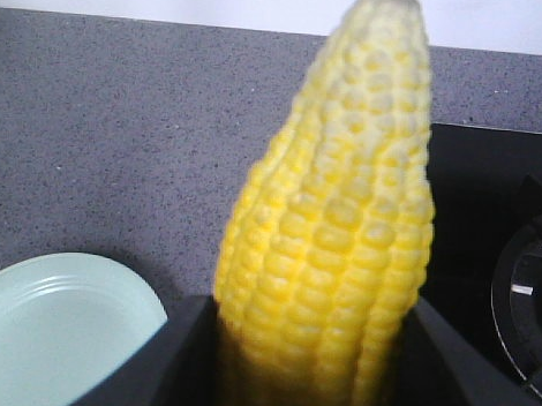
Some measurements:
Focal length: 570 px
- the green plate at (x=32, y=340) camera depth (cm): 45.8
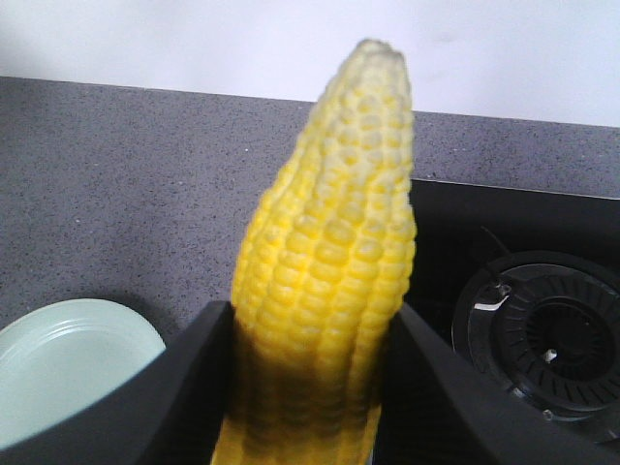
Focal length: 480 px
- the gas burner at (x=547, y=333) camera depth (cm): 40.3
